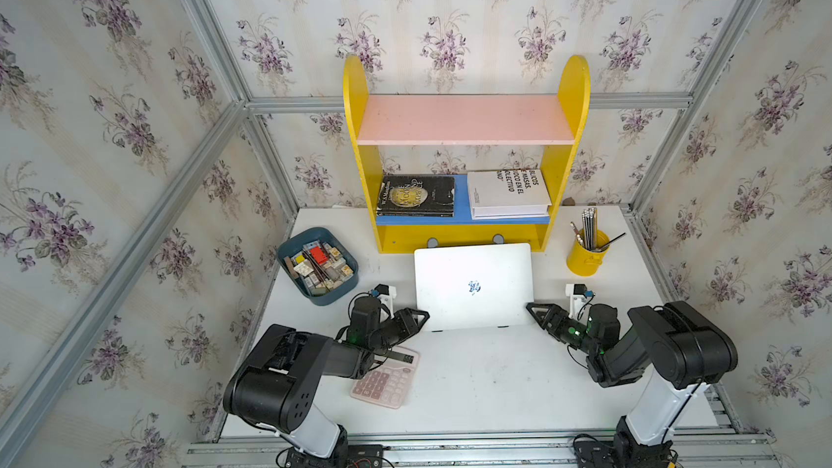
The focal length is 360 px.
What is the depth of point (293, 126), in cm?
105.0
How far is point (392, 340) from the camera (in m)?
0.82
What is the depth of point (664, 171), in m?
1.13
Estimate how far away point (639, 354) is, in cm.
61.6
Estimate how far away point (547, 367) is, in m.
0.88
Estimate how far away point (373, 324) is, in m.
0.76
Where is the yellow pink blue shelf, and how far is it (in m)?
(378, 120), 0.855 m
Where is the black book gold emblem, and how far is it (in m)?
(399, 195), 1.042 m
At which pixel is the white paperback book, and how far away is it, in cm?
(490, 194), 101.1 cm
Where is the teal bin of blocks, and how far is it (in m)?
(317, 262), 1.043 m
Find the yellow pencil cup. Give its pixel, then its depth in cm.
(583, 261), 100.1 cm
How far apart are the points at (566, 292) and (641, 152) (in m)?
0.55
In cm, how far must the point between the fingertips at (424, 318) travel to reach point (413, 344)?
7.2
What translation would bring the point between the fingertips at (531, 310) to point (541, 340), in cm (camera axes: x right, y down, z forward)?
2.3, 7.7, -0.7
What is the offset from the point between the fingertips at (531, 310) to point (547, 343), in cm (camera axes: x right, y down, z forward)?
3.6, 8.3, -1.5
